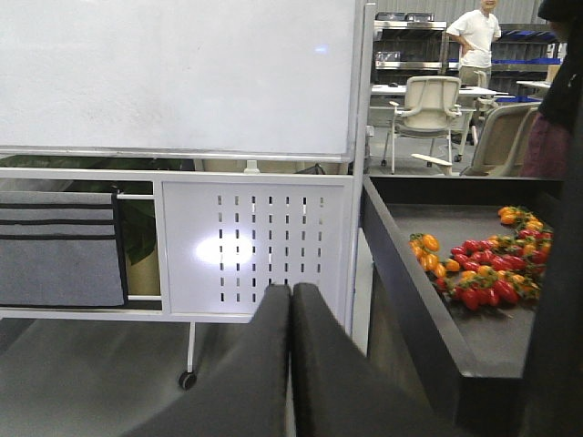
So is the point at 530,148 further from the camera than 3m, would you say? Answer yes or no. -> No.
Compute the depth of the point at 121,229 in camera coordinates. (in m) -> 1.041
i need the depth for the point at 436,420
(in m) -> 0.063
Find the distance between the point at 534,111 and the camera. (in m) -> 1.598
